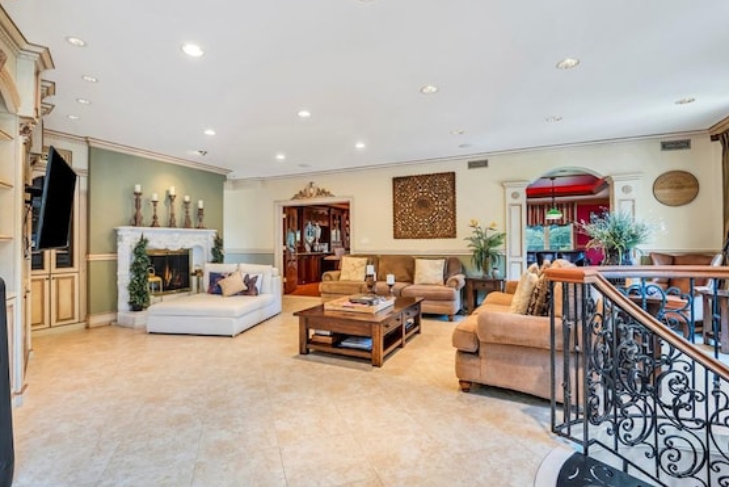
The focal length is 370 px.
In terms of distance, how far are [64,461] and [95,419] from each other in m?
0.50

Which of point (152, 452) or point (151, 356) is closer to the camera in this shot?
point (152, 452)

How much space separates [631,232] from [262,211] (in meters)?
6.49

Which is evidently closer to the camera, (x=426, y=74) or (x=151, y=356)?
(x=426, y=74)

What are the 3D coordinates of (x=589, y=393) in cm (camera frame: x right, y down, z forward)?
(129, 85, 213)

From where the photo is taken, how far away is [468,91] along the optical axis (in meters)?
3.46

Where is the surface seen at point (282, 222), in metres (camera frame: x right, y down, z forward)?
(-1.78, -0.46, 7.97)

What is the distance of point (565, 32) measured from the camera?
2.48 m

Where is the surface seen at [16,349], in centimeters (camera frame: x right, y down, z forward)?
(-252, 77, 269)

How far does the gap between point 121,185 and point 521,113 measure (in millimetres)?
5595

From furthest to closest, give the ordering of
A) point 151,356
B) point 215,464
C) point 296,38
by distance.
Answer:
point 151,356 > point 296,38 > point 215,464

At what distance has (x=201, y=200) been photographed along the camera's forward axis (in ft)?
22.0

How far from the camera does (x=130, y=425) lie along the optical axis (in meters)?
2.45

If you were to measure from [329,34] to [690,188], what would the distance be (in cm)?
529

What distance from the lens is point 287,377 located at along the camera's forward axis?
329 cm

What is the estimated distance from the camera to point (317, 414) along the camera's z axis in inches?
103

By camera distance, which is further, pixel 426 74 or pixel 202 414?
pixel 426 74

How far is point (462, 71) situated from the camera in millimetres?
3043

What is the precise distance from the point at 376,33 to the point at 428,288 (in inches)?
153

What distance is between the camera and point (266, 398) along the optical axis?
2859 mm

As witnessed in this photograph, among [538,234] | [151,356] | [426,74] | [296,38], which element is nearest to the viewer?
[296,38]

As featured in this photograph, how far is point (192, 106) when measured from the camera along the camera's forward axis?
3843 millimetres

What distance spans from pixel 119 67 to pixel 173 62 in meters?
0.51
